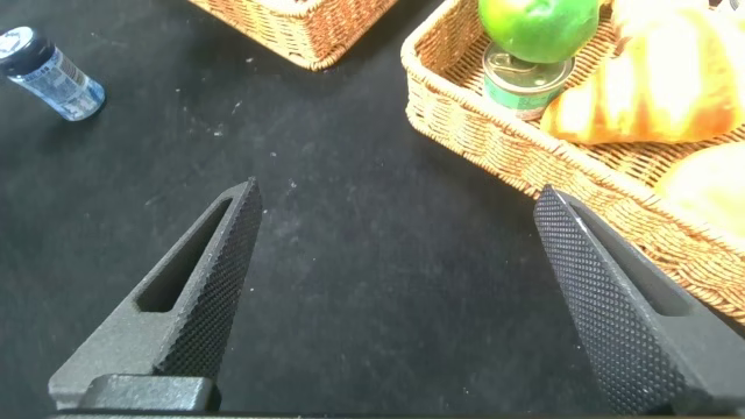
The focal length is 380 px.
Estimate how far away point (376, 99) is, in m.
0.34
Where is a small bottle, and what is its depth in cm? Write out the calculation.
Position in the image: (52, 76)
Endpoints: (34, 95), (62, 53)
Apparent span = sqrt((62 - 34)^2 + (95 - 53)^2) = 50 px
Actual span: about 4.8 cm
Distance from the camera = focal length * actual span / apparent span = 380 * 4.8 / 50 = 36.5 cm
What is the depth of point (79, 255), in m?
0.32
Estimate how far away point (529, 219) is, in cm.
27.9
